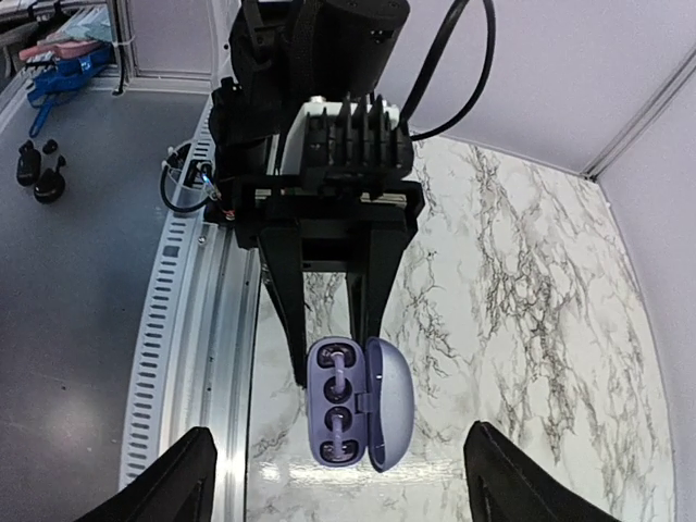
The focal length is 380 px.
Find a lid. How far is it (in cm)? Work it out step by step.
Location: (389, 383)
Edge pixels: (371, 404), (414, 403)
Size in the image = √((414 - 371)² + (404 - 403)²) = 43 px
Physical size ≈ 1.8 cm
Distance from the camera = focal length · physical size / size in the image = 380 · 1.8 / 43 = 15.9 cm
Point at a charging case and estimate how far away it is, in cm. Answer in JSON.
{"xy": [375, 407], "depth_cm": 15.2}
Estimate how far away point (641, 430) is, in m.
0.430
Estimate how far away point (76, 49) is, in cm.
51.9
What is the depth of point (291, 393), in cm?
36.7
